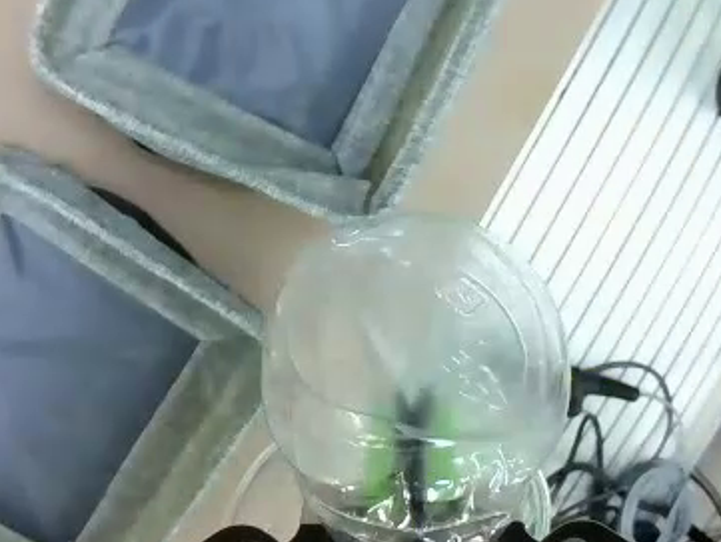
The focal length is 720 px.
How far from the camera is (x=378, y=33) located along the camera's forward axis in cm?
43.6

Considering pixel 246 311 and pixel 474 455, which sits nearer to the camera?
pixel 474 455

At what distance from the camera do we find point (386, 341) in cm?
12.0

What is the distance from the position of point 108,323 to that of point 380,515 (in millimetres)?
361

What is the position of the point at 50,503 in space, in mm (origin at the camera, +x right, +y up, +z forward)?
(-208, -156, 440)

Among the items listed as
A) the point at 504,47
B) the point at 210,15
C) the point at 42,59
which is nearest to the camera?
the point at 42,59

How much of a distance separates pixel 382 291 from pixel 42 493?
1.332 ft

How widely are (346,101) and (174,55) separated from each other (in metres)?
0.109

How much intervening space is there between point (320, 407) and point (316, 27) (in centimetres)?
35.3

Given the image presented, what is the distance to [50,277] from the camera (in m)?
0.415

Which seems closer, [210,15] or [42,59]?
[42,59]

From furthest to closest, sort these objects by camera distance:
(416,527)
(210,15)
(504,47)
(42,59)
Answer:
(504,47), (210,15), (42,59), (416,527)

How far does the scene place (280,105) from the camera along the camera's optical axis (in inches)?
16.85

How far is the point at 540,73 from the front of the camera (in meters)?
0.469

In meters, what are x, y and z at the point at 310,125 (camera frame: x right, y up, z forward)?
(-0.030, 0.088, 0.434)

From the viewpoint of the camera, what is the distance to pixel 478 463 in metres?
0.110

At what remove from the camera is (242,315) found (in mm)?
431

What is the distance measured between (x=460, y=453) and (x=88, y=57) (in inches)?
14.71

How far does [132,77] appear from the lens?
1.312 ft

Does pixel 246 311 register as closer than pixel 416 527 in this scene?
No

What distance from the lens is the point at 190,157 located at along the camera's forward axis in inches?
15.06

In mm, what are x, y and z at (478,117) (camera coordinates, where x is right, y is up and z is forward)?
(77, 101, 463)

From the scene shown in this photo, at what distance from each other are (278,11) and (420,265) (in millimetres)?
337
